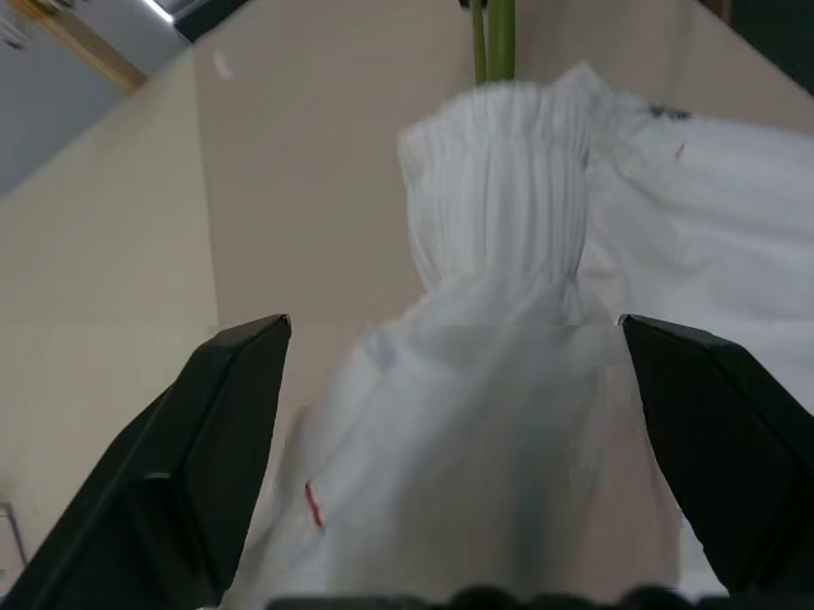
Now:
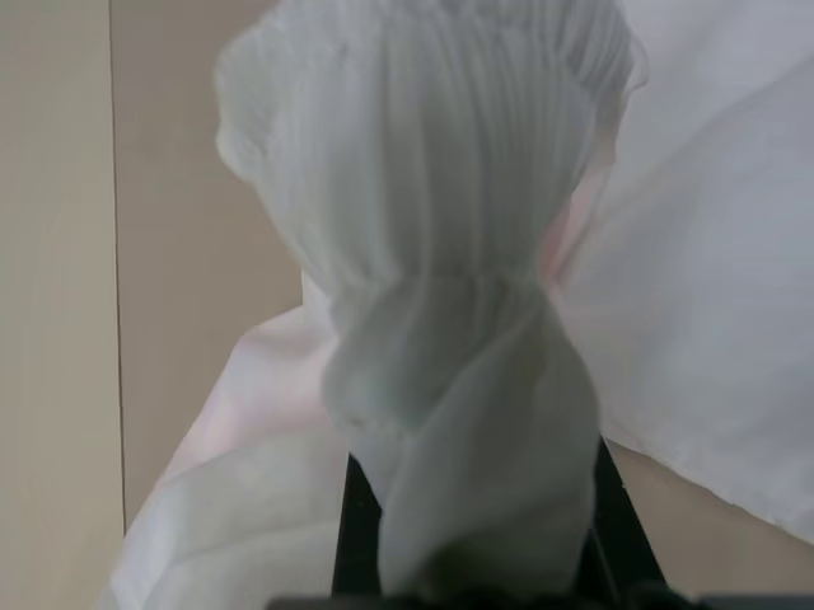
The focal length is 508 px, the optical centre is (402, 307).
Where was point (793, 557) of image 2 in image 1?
out of view
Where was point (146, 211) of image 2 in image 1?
hidden
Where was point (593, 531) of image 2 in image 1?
on the gripper
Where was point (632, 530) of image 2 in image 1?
on the gripper
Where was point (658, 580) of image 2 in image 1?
on the gripper
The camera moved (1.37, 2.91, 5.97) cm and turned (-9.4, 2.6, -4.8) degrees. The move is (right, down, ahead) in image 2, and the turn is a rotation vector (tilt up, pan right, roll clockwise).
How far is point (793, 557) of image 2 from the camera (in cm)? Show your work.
Match in image 1: out of view, so can't triangulate
Depth by eye ≈ 12.8 cm
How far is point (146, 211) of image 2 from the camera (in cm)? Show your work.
Match in image 1: hidden, so can't triangulate
Depth by eye ≈ 24.8 cm
